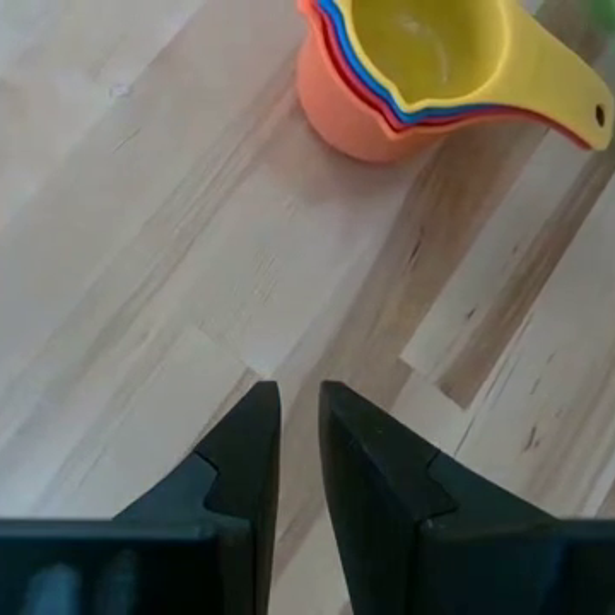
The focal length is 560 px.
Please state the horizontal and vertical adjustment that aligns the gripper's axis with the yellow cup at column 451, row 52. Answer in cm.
7.8 cm to the right, 8.1 cm up
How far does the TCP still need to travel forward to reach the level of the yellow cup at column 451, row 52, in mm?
176 mm
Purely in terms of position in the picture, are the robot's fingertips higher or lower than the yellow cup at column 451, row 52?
lower
